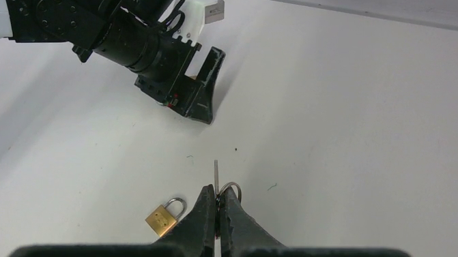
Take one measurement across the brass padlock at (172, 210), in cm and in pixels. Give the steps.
Actual size ≈ 5.8 cm
Edge pixels: (153, 228), (183, 200)
Size in pixels = √((183 − 153)² + (228 − 200)²) = 41 px
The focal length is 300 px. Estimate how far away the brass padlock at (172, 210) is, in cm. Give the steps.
Distance from the camera = focal length × actual size / size in pixels = 300 × 5.8 / 41 = 42.4 cm
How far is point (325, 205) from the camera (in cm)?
39.8
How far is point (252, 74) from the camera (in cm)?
52.4
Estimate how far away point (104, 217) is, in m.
0.433
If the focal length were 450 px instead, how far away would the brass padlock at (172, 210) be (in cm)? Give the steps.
Distance from the camera = focal length × actual size / size in pixels = 450 × 5.8 / 41 = 63.7 cm
